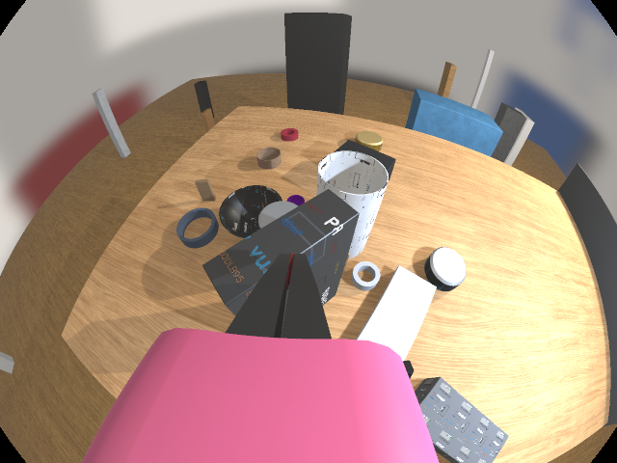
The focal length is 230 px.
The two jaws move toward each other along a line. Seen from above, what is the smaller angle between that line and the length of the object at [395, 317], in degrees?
around 55 degrees
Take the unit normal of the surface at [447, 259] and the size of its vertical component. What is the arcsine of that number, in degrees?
around 90 degrees
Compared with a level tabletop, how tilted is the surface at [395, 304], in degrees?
around 0 degrees
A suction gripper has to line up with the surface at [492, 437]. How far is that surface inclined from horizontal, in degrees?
around 0 degrees
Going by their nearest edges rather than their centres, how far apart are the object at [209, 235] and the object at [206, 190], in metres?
around 0.043 meters
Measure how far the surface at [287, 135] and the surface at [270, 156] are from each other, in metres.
around 0.103 meters
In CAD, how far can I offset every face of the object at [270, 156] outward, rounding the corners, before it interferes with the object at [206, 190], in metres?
around 0.148 meters
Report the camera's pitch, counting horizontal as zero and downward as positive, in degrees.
around 53 degrees
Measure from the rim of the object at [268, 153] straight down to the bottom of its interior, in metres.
around 0.027 meters
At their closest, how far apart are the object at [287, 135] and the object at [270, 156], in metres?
around 0.086 meters
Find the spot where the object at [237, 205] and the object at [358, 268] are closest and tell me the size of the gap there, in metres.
around 0.160 meters
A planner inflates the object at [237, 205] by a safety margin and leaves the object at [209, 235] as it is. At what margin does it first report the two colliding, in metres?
around 0.024 meters
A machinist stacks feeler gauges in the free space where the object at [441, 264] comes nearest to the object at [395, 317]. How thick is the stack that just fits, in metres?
around 0.010 meters
